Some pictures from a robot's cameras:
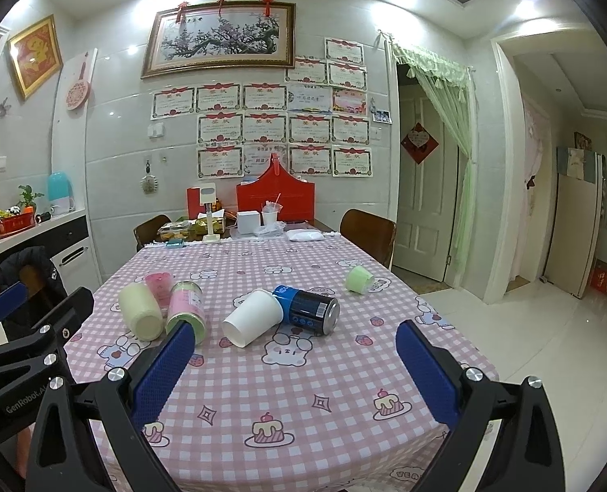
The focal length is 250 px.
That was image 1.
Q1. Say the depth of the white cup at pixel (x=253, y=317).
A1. Close to 1.2 ft.

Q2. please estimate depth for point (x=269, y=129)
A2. I'd say 4.5 ft.

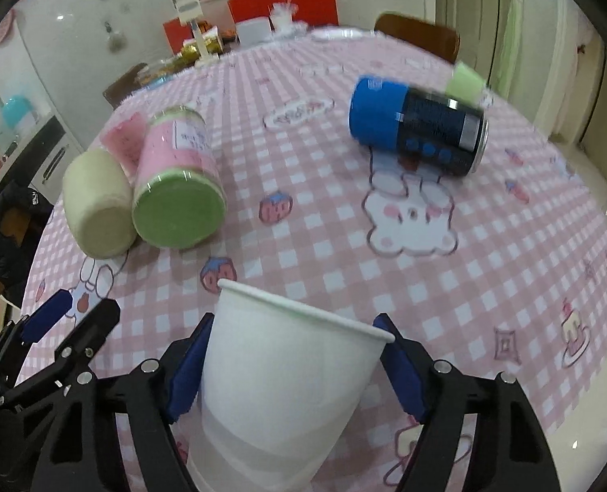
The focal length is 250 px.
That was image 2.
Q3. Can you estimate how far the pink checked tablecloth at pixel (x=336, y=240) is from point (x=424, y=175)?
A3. Estimated: 0.3 ft.

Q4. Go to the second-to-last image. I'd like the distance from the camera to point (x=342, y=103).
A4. Somewhere near 4.6 ft.

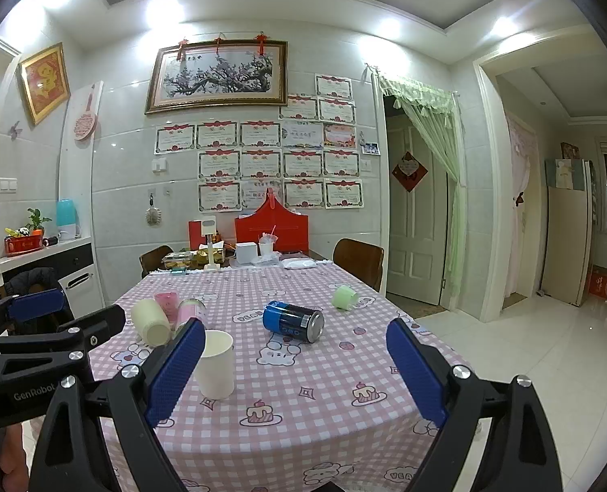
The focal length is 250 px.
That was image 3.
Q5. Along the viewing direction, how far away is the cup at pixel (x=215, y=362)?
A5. I'd estimate 0.9 ft.

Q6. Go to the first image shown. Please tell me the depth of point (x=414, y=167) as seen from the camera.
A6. It's about 7.5 ft away.

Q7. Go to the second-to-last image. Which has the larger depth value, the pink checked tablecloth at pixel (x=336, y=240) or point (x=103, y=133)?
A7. I'd go with point (x=103, y=133).

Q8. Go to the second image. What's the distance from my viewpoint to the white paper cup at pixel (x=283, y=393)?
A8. 0.2 ft from the camera.

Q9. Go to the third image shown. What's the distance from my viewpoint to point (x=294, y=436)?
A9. Approximately 0.8 ft.

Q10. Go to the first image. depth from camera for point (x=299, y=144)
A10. Close to 4.7 ft.

